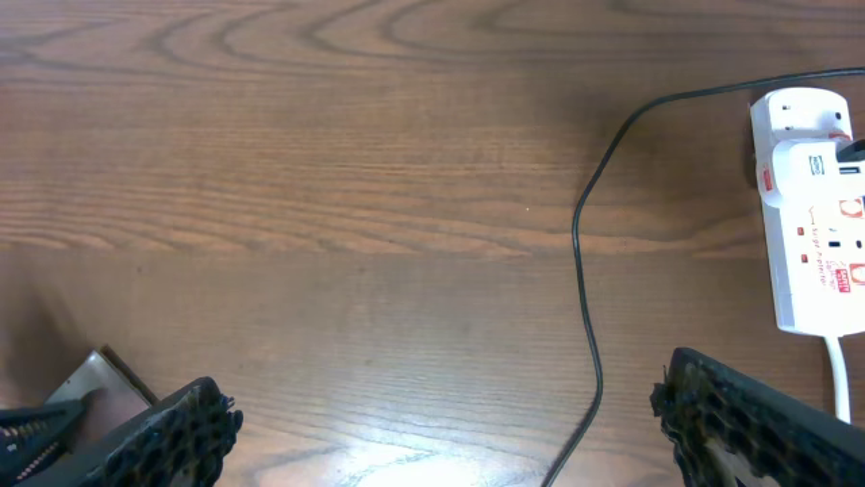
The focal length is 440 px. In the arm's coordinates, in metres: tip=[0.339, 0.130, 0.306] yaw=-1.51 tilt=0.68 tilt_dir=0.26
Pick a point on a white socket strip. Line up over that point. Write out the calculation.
White socket strip: at (811, 203)
Where the gripper would land: (483, 360)
Error right in the image ≈ 0.257 m
Error up in the image ≈ 0.122 m
Image right, in the arm's axes = (cos(yaw), sin(yaw)) = (cos(-1.51), sin(-1.51)) = (0.061, -0.998)
Image up, in the arm's axes = (-sin(yaw), cos(yaw)) = (0.998, 0.061)
Move = error right × image right + error up × image up = 0.257 × (0.061, -0.998) + 0.122 × (0.998, 0.061) = (0.137, -0.249) m
Goal = tip + move = (0.339, 0.130) + (0.137, -0.249) = (0.476, -0.119) m
Distance to move = √(0.137² + (-0.249)²) = 0.284 m
Lined up already (within 0.02 m)? 0.284 ≥ 0.02, so no
